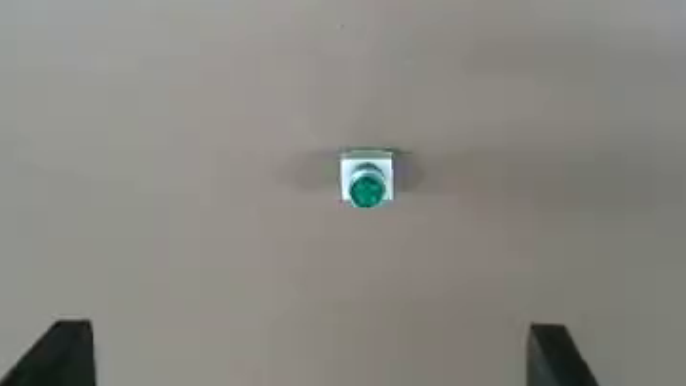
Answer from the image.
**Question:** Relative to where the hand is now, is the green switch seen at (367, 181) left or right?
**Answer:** right

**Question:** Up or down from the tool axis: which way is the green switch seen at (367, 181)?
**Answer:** down

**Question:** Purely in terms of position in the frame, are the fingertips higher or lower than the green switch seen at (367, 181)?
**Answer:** lower

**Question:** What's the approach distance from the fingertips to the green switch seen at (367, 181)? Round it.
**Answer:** approx. 37 centimetres

